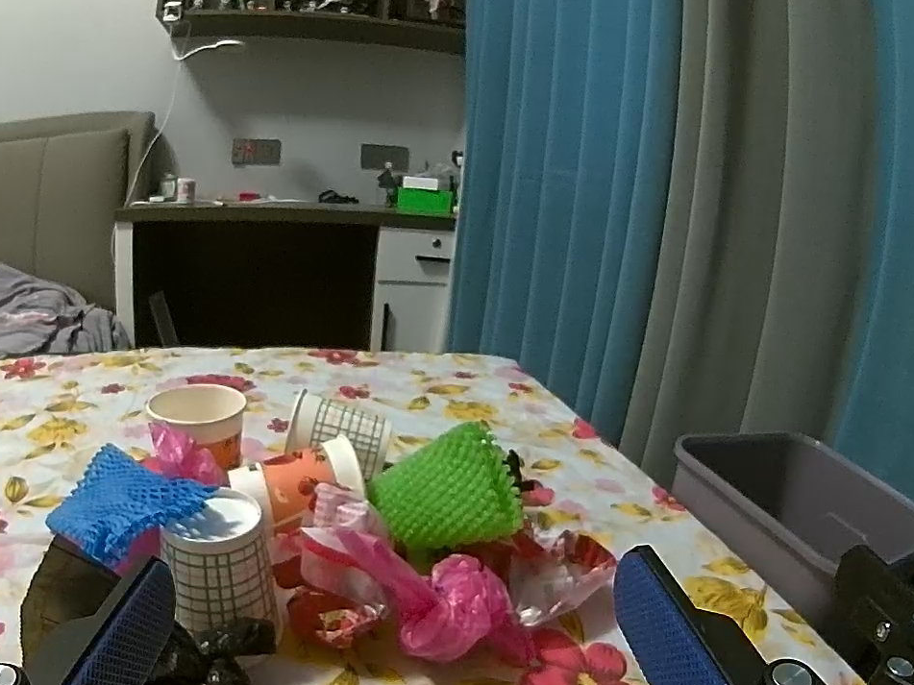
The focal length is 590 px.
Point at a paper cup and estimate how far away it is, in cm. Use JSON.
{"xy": [318, 417], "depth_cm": 44.6}
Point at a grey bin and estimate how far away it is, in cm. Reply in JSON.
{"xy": [783, 500], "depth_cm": 55.7}
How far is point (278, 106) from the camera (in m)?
1.837
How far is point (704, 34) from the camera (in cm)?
53.7
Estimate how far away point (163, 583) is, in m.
0.107
